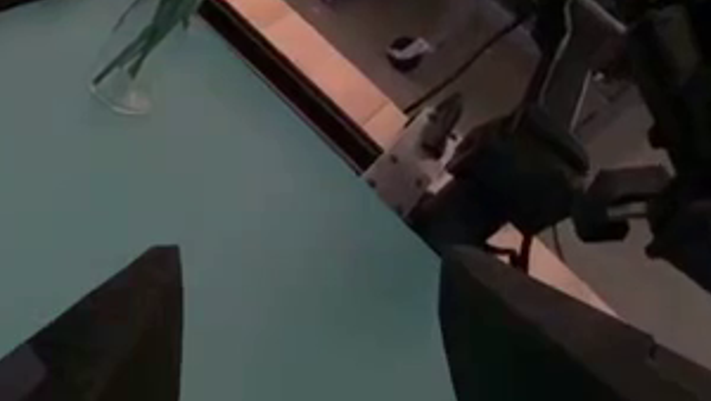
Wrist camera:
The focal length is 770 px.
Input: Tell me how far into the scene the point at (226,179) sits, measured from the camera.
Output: around 57.7 cm
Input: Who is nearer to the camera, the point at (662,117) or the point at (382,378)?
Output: the point at (662,117)
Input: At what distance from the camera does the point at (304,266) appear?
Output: around 57.1 cm
